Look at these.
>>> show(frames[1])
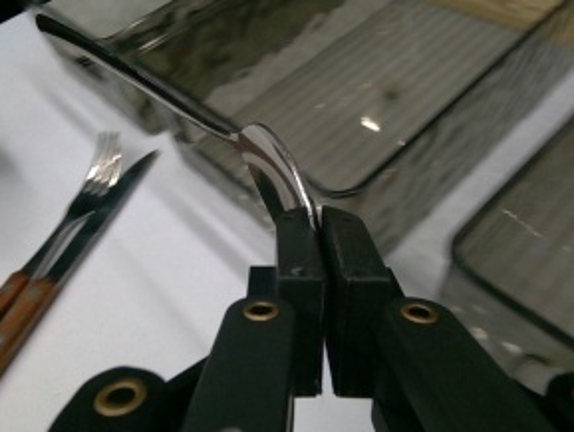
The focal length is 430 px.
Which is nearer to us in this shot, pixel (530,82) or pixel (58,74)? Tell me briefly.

That's pixel (530,82).

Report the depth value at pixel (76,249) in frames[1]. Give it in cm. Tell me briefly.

24.6 centimetres or so.

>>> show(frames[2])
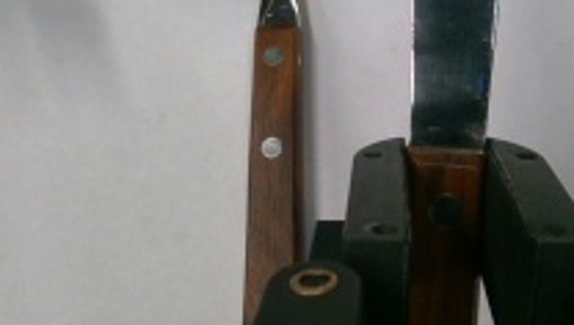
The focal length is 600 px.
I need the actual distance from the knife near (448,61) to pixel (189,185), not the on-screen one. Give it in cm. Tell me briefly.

Estimated: 10.6 centimetres.

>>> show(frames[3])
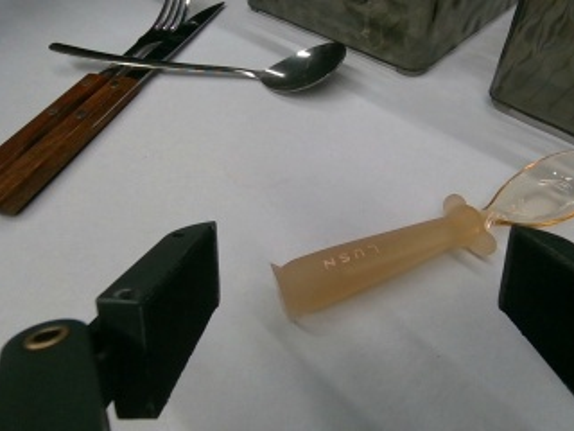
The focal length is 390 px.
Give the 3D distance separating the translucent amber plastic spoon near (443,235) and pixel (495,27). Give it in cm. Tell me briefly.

I'd say 17.1 centimetres.

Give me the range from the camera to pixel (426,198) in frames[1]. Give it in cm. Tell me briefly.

Approximately 21.5 centimetres.

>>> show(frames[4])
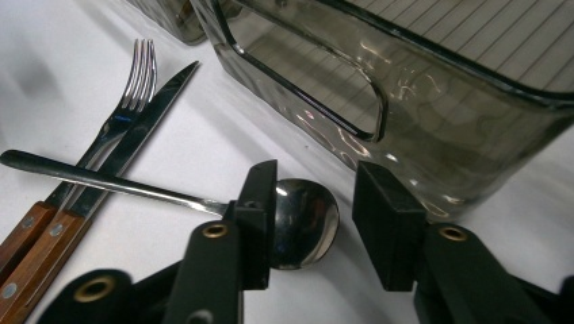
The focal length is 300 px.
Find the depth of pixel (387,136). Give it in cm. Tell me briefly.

It's roughly 8.8 centimetres from the lens.

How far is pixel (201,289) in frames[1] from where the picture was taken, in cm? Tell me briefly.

Looks like 22.5 centimetres.

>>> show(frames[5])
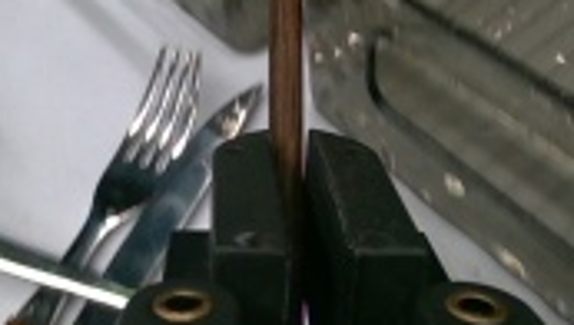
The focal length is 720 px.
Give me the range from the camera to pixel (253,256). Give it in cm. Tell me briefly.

Around 7.3 centimetres.

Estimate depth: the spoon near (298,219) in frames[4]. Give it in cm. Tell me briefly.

Somewhere near 9.1 centimetres.

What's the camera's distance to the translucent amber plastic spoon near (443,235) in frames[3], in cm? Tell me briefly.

About 13.5 centimetres from the camera.

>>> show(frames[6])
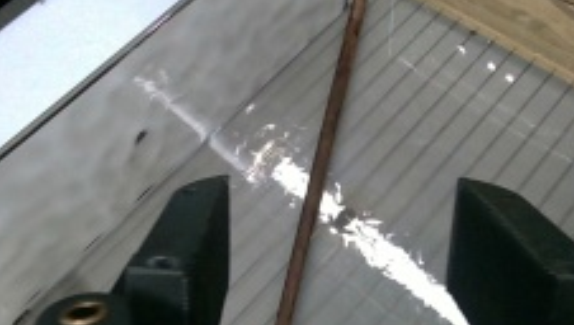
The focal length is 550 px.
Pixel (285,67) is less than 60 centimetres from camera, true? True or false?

true

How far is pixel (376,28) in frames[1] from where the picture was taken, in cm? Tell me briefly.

It's about 34.1 centimetres away.

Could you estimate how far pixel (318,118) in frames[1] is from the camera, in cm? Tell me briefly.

Around 29.0 centimetres.

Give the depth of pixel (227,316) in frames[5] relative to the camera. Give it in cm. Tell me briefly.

Its depth is about 6.7 centimetres.

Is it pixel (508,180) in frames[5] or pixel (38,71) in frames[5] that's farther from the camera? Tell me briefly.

Pixel (38,71) in frames[5] is further away.

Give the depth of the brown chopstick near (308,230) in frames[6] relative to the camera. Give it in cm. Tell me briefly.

Looks like 22.4 centimetres.

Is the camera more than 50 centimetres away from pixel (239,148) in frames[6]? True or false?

false

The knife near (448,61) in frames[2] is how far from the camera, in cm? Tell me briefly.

Approximately 8.6 centimetres.

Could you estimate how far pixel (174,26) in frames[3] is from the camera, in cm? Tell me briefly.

27.0 centimetres, roughly.

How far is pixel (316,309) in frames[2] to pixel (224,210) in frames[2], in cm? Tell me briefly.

Looks like 11.0 centimetres.

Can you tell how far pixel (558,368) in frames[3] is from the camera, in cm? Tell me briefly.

The camera is 7.1 centimetres from pixel (558,368) in frames[3].

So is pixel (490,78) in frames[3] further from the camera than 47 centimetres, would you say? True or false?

false

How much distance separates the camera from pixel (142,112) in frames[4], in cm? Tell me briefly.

It's roughly 16.8 centimetres from the lens.

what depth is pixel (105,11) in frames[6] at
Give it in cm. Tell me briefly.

About 30.6 centimetres.

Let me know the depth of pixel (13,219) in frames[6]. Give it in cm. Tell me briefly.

Approximately 19.4 centimetres.

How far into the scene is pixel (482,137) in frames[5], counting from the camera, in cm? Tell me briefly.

Close to 23.4 centimetres.

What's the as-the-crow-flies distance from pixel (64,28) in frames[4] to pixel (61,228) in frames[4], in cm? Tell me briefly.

It comes to 19.4 centimetres.

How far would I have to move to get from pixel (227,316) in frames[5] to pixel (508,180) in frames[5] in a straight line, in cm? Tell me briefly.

Best guess: 17.4 centimetres.

